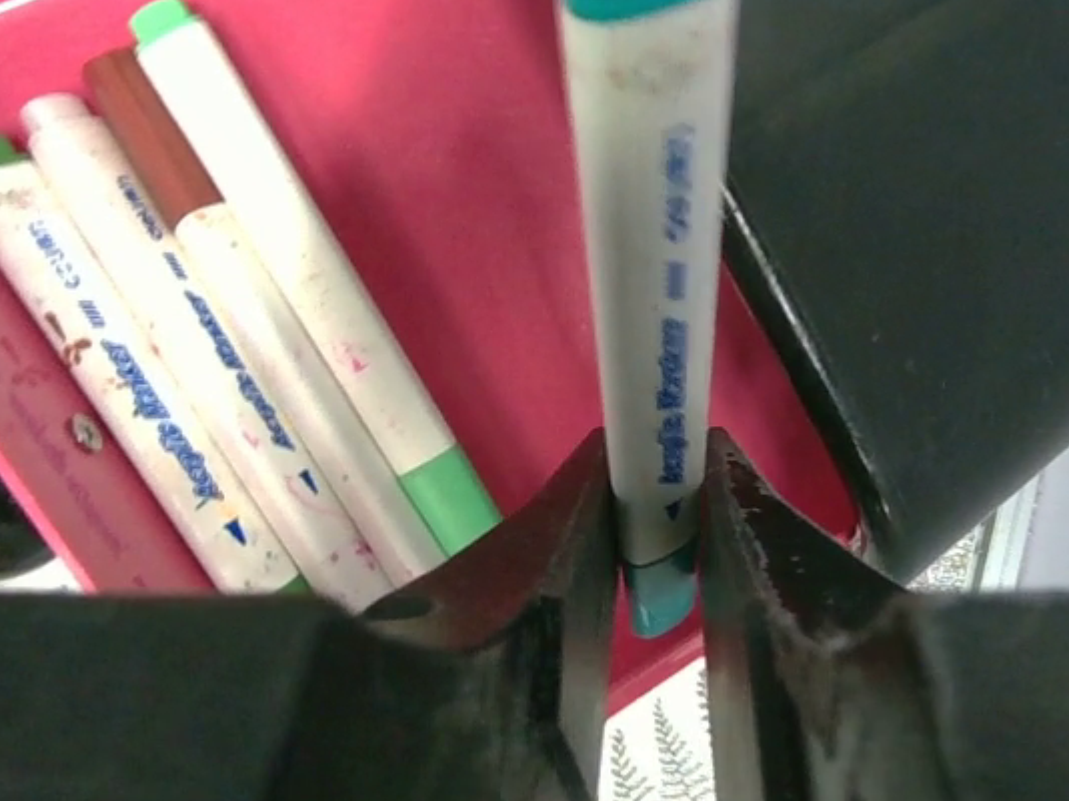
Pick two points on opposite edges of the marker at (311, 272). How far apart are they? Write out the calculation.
Real size ≈ 1.3 cm
Endpoints: (283, 290), (343, 254)
Size in pixels = √((343 − 283)² + (290 − 254)²) = 70 px
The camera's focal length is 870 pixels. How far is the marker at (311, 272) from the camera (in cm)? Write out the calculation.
Depth = focal length × real size / size in pixels = 870 × 1.3 / 70 = 16.2 cm
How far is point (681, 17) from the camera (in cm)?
6.4
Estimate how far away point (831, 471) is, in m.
0.144
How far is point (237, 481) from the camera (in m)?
0.165
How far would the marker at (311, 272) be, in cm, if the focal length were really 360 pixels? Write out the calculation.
Depth = focal length × real size / size in pixels = 360 × 1.3 / 70 = 6.7 cm
